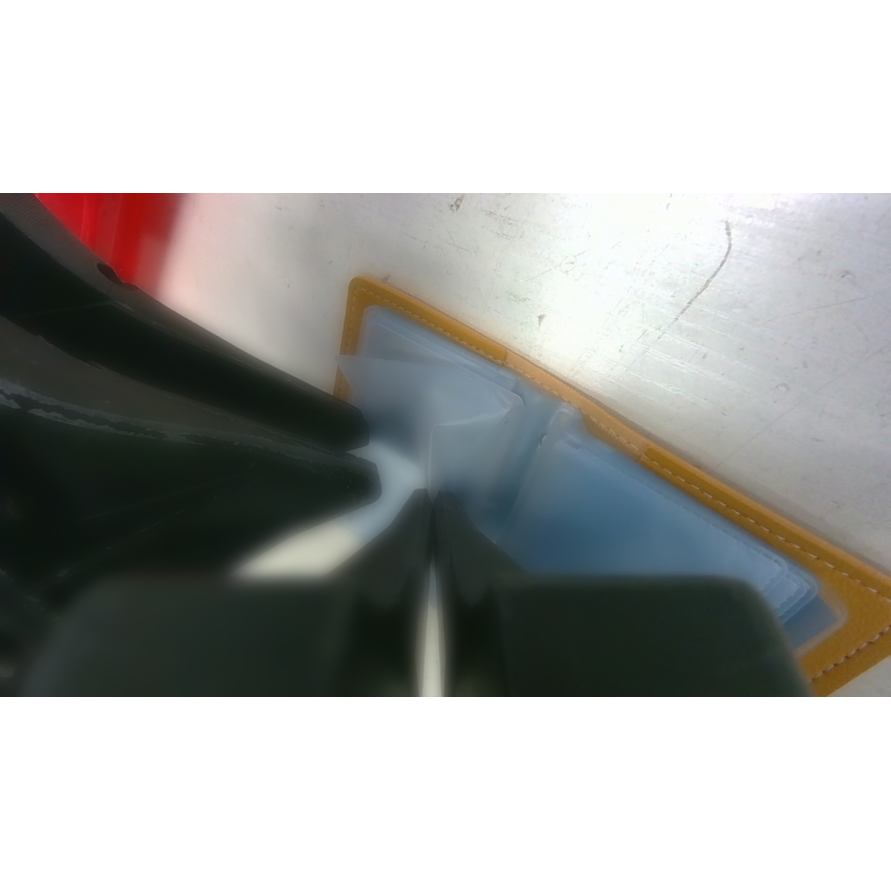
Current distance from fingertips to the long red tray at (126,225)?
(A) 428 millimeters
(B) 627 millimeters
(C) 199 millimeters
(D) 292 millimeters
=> (C)
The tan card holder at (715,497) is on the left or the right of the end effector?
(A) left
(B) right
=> (B)
